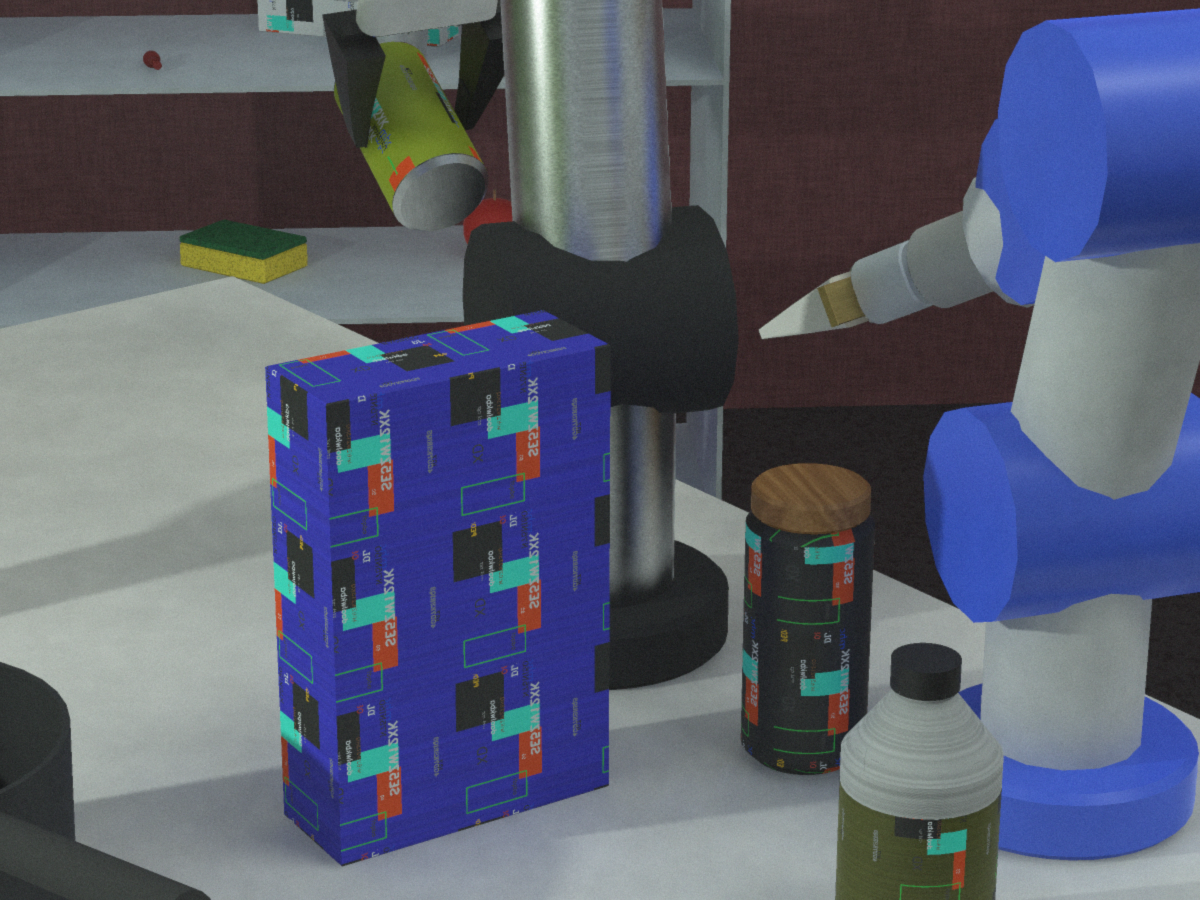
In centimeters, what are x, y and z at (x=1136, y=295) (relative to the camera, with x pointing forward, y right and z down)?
(124.6, 23.0, -6.6)

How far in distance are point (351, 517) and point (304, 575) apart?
46 millimetres

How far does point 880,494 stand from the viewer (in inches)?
136.17

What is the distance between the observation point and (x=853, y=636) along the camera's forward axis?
4.643 ft

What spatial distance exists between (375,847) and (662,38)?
0.437 meters

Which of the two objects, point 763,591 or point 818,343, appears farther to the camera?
point 818,343

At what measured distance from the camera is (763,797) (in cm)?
141.9

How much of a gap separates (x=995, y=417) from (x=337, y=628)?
0.315 meters

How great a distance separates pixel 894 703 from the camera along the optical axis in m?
1.232

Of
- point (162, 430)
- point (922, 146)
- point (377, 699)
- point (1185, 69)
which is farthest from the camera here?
point (922, 146)

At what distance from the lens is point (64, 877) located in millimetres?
1139

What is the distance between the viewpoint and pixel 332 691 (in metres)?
1.324

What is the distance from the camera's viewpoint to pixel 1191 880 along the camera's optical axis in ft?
4.414

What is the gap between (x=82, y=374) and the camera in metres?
1.978

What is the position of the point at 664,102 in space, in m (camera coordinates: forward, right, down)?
(1.488, 0.033, -0.178)

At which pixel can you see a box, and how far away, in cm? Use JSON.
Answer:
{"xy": [441, 580], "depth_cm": 133.4}

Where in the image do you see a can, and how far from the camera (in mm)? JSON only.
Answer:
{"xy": [420, 145], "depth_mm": 1850}

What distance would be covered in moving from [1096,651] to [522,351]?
30.1 cm
